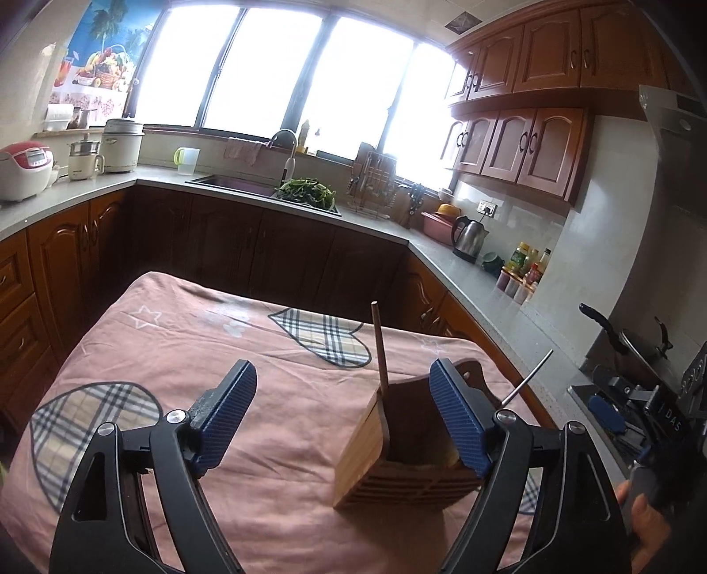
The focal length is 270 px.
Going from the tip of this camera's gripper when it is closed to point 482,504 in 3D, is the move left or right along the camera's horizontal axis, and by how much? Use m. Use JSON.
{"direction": "right", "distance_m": 0.034}

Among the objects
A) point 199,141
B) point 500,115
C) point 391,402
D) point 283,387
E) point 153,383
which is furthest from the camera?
point 199,141

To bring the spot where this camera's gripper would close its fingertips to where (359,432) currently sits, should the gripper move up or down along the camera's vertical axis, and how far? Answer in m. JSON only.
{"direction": "down", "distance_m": 0.102}

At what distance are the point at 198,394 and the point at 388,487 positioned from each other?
245 millimetres

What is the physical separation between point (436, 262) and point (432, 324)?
11.22 inches

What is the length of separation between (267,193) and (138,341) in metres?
1.252

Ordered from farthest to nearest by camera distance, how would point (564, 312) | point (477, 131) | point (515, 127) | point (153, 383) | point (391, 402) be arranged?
point (477, 131), point (515, 127), point (564, 312), point (153, 383), point (391, 402)

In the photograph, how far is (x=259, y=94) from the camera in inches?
59.31

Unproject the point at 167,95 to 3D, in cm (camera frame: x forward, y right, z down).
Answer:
(134.8, -130.4, -147.2)

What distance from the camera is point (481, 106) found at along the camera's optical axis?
1129mm

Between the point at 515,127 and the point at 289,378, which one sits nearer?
the point at 289,378

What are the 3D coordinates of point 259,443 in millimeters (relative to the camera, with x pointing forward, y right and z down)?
(266, -92, 175)

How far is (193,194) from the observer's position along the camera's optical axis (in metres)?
1.084

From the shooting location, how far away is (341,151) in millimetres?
1759

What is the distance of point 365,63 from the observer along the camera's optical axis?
147.4 centimetres

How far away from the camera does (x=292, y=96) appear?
60.25 inches

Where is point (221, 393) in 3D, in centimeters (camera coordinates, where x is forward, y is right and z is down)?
(8.6, -4.2, 3.7)

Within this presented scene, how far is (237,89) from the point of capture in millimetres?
1461

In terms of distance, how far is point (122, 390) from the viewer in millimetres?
239

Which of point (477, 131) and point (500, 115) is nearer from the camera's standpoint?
point (500, 115)

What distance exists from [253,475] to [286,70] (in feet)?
7.042

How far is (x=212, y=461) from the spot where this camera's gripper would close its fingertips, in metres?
0.077

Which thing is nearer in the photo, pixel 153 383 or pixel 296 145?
pixel 153 383

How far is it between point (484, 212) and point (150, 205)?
193.3 cm

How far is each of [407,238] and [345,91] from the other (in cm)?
121.0

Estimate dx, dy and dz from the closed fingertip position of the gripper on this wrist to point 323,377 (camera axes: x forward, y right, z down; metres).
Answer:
(0.268, -0.025, 0.098)

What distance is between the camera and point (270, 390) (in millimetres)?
342
